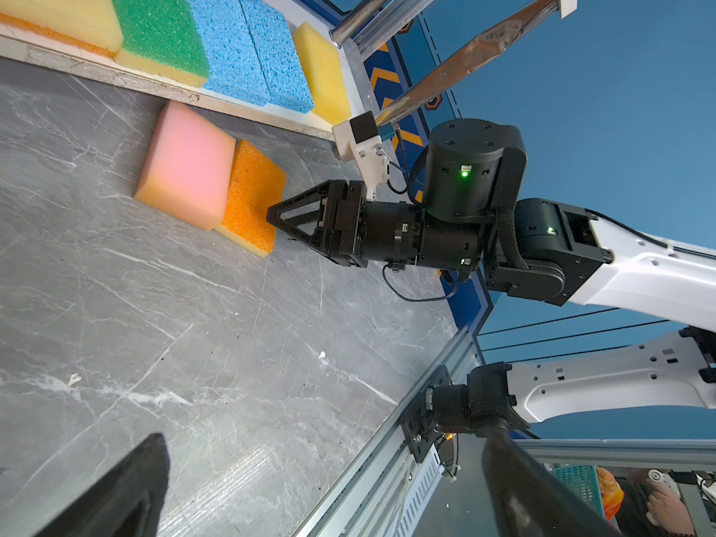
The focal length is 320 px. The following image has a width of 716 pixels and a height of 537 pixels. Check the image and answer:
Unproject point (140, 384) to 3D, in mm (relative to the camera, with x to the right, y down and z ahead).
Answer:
(-166, 83, 232)

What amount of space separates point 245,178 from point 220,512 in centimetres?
29.5

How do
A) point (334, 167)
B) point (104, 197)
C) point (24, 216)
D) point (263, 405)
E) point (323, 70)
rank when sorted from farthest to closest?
point (334, 167)
point (323, 70)
point (263, 405)
point (104, 197)
point (24, 216)

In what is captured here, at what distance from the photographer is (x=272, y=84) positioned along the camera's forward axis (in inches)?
13.20

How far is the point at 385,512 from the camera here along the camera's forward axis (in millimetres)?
413

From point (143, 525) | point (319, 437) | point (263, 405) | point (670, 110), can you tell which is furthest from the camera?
point (670, 110)

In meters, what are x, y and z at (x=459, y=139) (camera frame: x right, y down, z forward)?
(0.075, -0.092, 0.252)

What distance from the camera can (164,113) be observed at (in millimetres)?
280

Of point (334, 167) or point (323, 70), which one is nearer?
point (323, 70)

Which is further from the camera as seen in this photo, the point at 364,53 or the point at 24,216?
the point at 364,53

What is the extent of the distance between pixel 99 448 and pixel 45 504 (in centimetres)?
3.4

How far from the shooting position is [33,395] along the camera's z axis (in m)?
0.182

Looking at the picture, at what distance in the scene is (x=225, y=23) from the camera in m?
0.303

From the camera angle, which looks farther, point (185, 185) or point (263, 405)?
point (263, 405)

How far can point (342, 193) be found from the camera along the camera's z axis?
0.301m

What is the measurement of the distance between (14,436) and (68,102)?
233 mm

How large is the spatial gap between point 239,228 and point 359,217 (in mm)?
127

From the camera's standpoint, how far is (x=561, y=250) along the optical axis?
0.274 meters

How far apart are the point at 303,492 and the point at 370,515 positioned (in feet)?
0.385

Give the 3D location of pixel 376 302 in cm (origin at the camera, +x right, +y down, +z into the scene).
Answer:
(2.8, 5.1, 53.5)

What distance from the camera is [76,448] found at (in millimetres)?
192

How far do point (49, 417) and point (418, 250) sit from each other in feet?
0.977

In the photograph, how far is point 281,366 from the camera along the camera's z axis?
344mm
